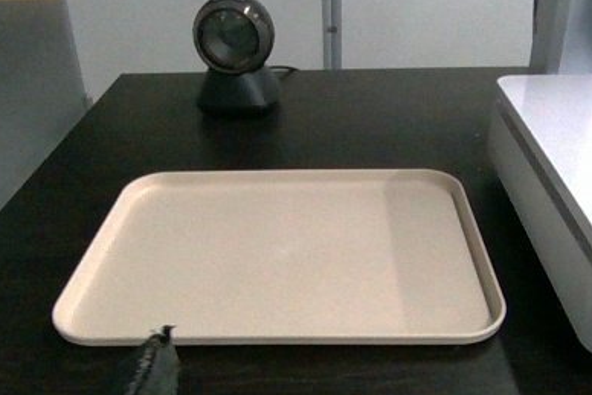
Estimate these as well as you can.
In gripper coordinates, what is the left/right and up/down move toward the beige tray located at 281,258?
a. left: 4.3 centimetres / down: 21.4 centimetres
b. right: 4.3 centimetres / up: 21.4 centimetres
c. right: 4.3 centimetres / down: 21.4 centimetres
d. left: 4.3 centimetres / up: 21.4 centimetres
a
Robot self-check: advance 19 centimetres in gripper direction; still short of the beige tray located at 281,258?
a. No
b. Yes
b
